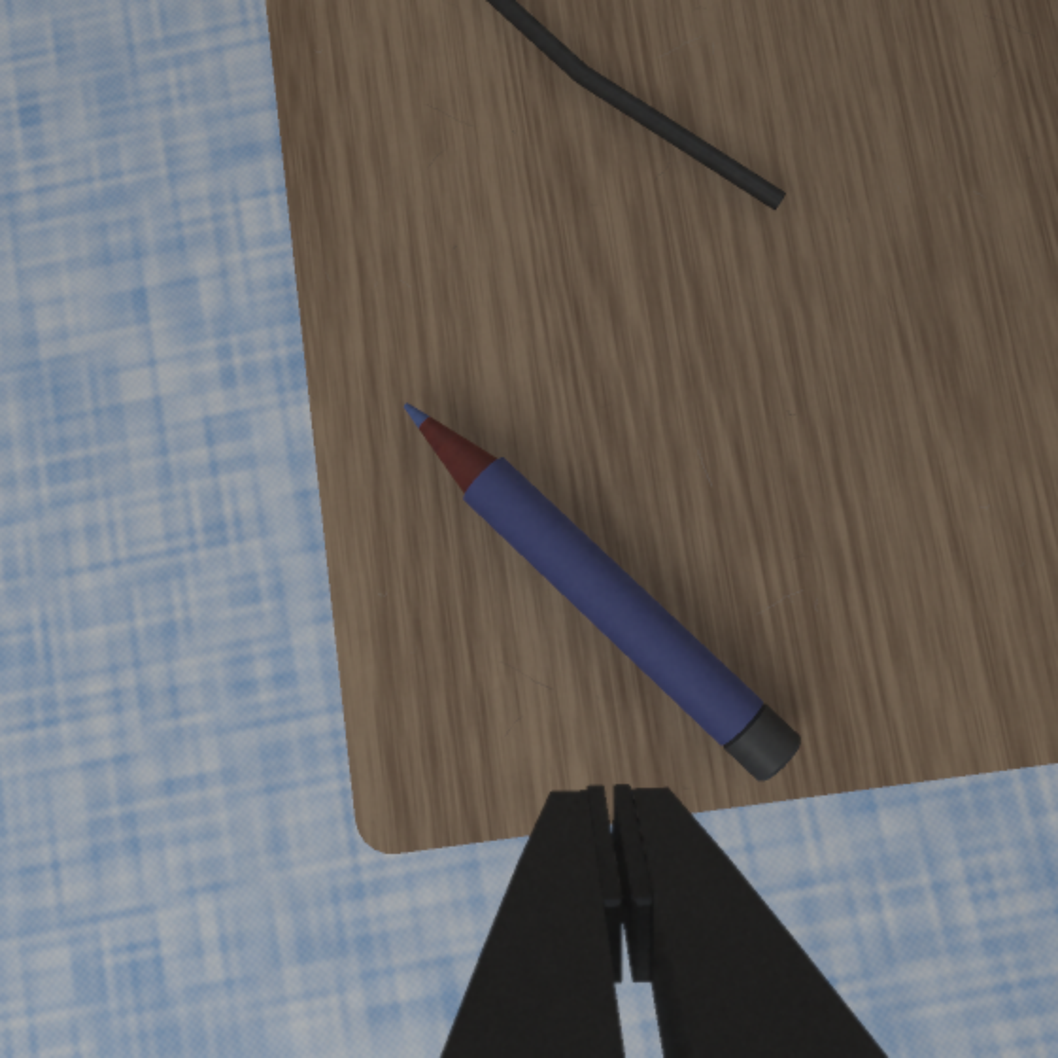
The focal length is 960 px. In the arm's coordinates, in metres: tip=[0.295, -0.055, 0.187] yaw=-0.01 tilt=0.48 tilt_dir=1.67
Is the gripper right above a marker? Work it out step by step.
Marker: pixel (614, 603)
Going straight down, the gripper lands at: (593, 748)
Error right in the image ≈ 0.006 m
Error up in the image ≈ 0.035 m
Image right, in the arm's axes = (cos(yaw), sin(yaw)) = (cos(-0.01), sin(-0.01)) = (1.000, -0.010)
Image up, in the arm's axes = (-sin(yaw), cos(yaw)) = (0.010, 1.000)
Move = error right × image right + error up × image up = 0.006 × (1.000, -0.010) + 0.035 × (0.010, 1.000) = (0.006, 0.035) m
New position = tip + move = (0.295, -0.055) + (0.006, 0.035) = (0.301, -0.020) m
Length of the move = √(0.006² + 0.035²) = 0.036 m
Lined up (within 0.02 m)? 0.036 ≥ 0.02, so no
